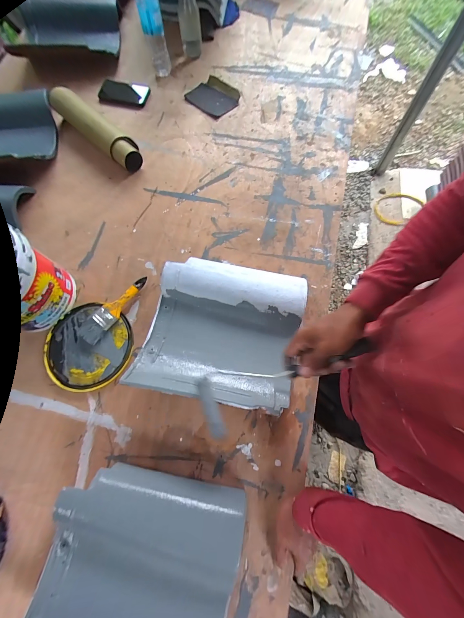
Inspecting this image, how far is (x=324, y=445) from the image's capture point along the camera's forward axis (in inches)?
45.28

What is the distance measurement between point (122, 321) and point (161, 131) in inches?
24.30

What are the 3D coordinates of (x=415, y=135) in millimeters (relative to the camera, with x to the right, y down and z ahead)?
(1345, -1275, 1709)

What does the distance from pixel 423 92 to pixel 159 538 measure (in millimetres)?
1971

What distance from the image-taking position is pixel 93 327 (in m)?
0.512

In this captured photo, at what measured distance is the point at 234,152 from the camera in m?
0.696

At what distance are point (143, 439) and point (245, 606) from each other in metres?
0.321

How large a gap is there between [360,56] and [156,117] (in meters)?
0.757

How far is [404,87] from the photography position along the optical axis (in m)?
1.865

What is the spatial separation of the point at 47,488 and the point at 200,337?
413 mm

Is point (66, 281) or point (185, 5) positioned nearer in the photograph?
point (66, 281)

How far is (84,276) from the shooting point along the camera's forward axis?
1.927 ft

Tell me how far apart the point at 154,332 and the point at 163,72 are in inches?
35.79

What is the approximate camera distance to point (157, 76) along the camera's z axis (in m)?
0.807

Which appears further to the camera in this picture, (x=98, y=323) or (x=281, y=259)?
(x=281, y=259)

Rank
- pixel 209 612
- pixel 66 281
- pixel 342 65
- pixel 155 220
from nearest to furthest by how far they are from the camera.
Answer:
pixel 209 612 < pixel 66 281 < pixel 155 220 < pixel 342 65

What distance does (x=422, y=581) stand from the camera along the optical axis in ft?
0.701

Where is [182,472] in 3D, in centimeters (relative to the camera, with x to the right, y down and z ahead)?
(-9.6, 31.9, 45.4)

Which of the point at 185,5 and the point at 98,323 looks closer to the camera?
the point at 98,323

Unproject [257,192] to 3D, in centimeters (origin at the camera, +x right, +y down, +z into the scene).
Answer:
(7.2, -32.4, 65.0)

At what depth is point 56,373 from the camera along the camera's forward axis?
51.2cm

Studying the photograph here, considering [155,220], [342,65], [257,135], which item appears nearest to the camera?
[155,220]

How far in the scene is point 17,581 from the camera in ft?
1.358
